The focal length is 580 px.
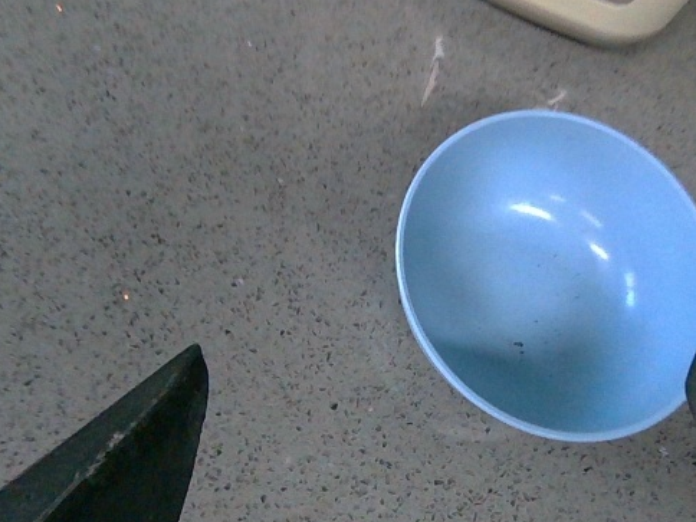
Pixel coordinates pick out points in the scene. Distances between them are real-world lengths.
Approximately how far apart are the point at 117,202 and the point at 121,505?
0.212 metres

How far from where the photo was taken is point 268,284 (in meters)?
0.259

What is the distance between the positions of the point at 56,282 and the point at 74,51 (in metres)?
0.121

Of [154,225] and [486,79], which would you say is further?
[486,79]

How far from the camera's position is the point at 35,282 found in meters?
0.251

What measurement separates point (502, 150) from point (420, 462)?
137 millimetres

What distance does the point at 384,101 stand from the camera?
0.297 meters

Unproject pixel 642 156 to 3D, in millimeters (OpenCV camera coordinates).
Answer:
(126, -45, 236)

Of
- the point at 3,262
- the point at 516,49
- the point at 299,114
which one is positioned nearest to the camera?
the point at 3,262

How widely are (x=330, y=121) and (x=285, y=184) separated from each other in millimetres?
42

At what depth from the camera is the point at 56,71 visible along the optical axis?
0.939 feet

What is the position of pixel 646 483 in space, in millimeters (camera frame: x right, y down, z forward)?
(131, 98, 243)

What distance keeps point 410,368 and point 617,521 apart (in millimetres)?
108

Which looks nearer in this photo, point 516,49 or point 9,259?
point 9,259

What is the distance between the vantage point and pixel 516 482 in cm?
23.9

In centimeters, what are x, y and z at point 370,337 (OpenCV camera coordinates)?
(1.0, 3.4, 25.5)

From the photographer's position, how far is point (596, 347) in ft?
0.829

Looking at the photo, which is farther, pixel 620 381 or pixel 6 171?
pixel 6 171

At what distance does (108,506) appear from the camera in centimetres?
7.4

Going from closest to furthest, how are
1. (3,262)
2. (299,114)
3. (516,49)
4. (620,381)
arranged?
(620,381) → (3,262) → (299,114) → (516,49)

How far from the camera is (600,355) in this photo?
249 millimetres

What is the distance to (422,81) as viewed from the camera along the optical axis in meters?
0.304

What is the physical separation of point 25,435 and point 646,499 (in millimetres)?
256
